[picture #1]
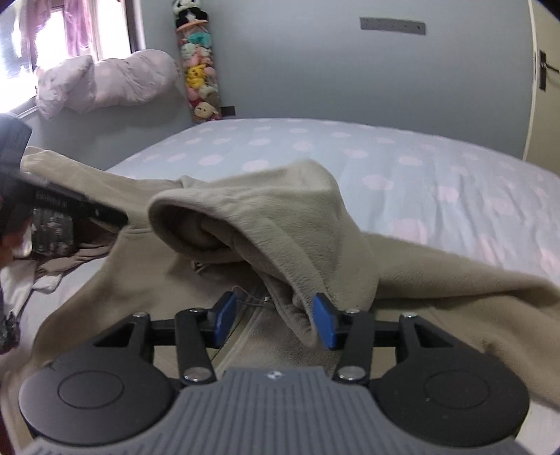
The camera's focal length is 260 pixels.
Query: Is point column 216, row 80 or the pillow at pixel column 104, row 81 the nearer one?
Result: the pillow at pixel column 104, row 81
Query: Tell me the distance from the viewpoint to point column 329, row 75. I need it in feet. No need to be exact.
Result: 5 ft
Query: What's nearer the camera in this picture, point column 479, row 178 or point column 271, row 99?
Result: point column 479, row 178
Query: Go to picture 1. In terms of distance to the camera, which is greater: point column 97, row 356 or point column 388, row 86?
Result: point column 388, row 86
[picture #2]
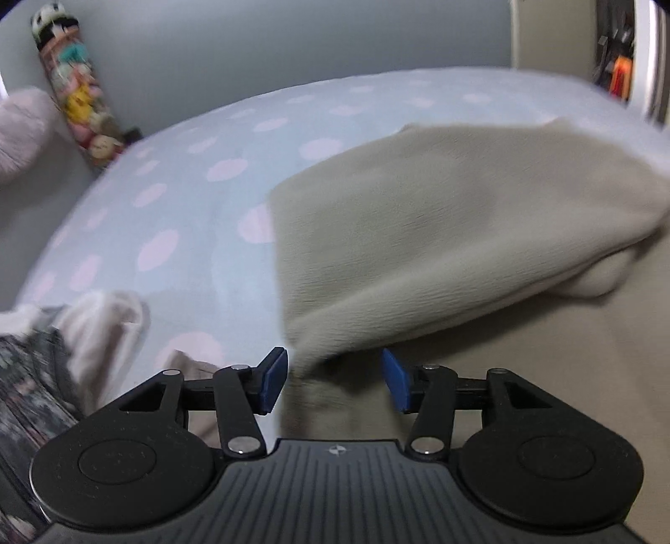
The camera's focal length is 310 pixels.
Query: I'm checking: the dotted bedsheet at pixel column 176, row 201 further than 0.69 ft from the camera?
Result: yes
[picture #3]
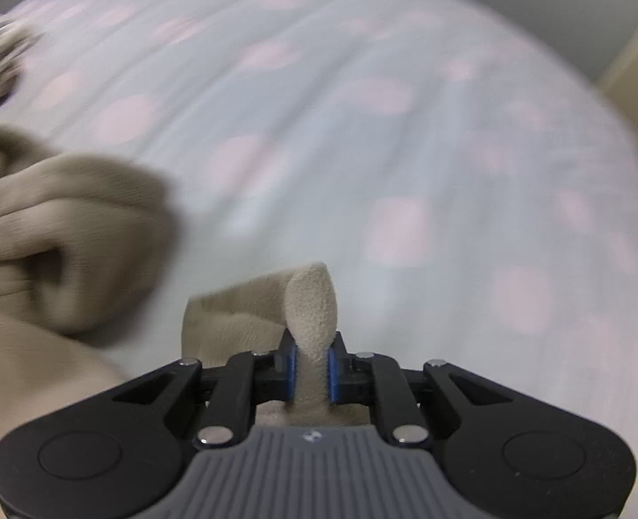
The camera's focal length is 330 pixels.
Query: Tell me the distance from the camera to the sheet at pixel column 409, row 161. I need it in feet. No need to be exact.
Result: 1 ft
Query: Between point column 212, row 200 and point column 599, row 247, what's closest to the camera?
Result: point column 212, row 200
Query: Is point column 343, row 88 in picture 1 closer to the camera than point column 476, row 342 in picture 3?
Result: no
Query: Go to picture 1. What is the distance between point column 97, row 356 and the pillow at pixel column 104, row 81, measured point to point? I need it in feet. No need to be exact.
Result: 5 ft
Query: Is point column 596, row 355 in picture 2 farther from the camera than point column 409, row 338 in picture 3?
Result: no
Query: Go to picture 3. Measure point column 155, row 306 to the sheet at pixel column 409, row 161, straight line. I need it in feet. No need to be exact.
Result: 1 ft
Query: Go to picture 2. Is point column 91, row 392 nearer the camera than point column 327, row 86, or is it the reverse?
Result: point column 91, row 392
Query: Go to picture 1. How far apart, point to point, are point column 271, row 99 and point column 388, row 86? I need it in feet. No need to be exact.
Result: 3 ft
